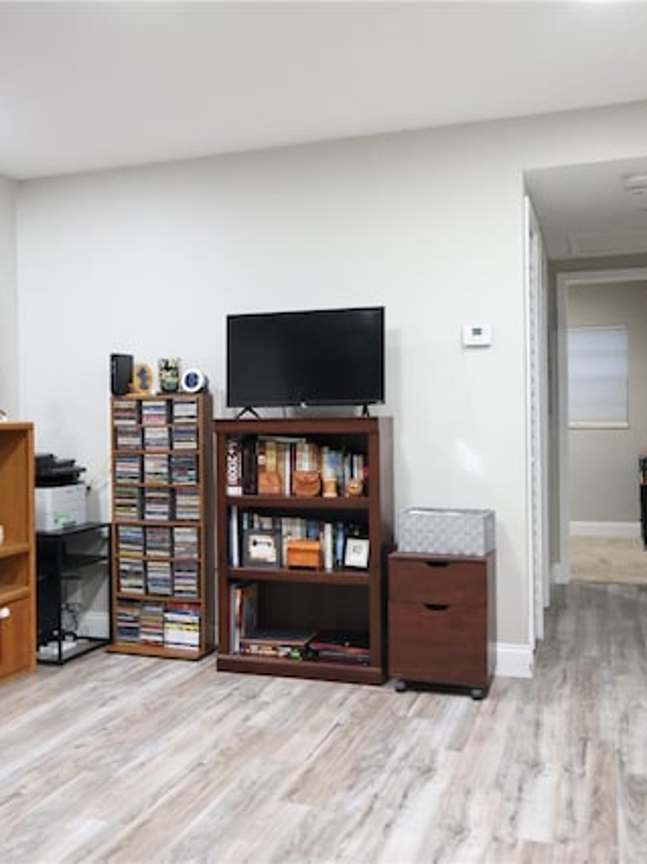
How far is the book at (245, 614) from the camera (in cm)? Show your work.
Edges: (243, 583), (242, 653)
Physical size ≈ 33.9 cm
Apparent size = √((243 - 242)² + (653 - 583)²) = 70 px
Focal length ≈ 900 px
Distance = focal length × physical size / apparent size = 900 × 33.9 / 70 = 435.9 cm
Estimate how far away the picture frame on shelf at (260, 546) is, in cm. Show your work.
Edges: (262, 529), (262, 568)
Physical size ≈ 18.5 cm
Apparent size = 568 - 529 = 39 px
Distance = focal length × physical size / apparent size = 900 × 18.5 / 39 = 426.9 cm
